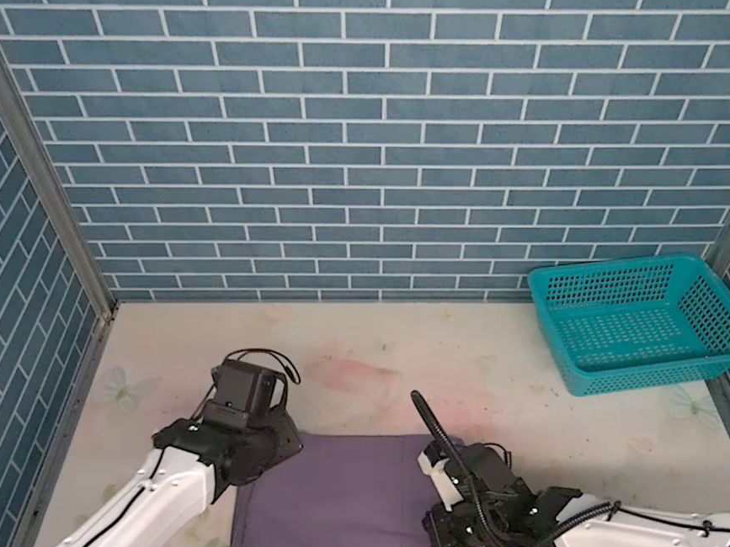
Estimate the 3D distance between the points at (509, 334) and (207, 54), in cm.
70.1
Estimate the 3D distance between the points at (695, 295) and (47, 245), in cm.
118.3
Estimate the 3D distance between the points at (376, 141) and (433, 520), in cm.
59.7
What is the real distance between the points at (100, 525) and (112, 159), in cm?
73.4
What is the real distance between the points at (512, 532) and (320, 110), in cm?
67.9
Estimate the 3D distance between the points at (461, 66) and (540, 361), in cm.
53.2
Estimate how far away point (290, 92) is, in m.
0.936
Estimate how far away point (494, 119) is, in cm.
97.2
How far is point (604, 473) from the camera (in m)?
1.001
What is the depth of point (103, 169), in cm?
104.0
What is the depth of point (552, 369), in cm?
114.3
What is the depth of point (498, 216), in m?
1.110
